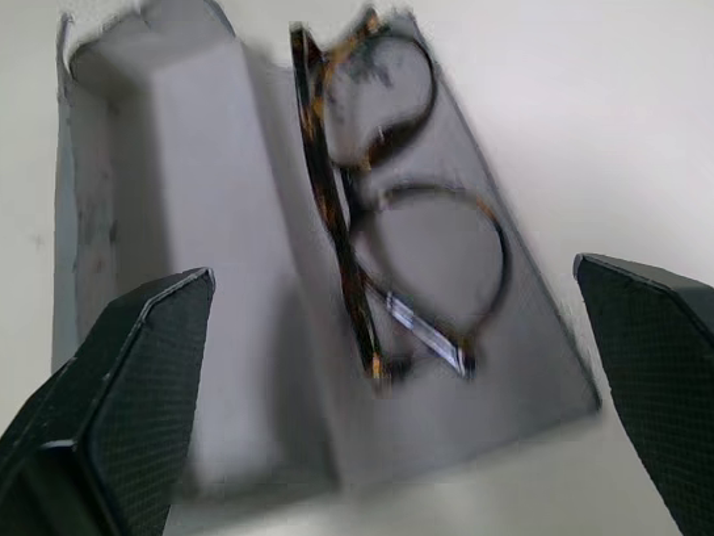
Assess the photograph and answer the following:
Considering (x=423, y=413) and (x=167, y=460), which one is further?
(x=423, y=413)

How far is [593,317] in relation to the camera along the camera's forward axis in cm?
9.9

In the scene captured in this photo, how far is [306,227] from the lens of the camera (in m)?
0.158

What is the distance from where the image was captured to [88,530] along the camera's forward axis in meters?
0.061

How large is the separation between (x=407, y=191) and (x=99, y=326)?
0.108 m

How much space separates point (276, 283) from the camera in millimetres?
145

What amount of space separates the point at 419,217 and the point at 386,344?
0.041 meters

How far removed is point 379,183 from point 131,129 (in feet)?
0.294

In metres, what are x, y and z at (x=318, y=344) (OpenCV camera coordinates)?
(-0.010, 0.020, 0.135)

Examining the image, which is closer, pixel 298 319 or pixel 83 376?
pixel 83 376

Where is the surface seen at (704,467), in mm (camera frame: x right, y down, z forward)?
(45, 26, 68)

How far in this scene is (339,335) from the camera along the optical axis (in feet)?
0.458

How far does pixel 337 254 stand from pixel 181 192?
57 millimetres

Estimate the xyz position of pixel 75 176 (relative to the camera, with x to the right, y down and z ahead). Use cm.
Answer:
(-8.7, -2.8, 15.7)

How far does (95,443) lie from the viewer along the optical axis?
0.188ft

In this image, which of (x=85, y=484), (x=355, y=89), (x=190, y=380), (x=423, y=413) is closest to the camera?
(x=85, y=484)

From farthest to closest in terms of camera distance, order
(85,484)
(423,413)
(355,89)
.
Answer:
(355,89), (423,413), (85,484)

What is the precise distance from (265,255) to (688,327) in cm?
10.8

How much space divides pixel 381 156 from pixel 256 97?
0.051 metres

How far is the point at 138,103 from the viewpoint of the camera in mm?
182

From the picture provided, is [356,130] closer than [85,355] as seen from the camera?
No

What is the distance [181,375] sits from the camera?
0.083 meters

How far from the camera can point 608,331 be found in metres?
0.092
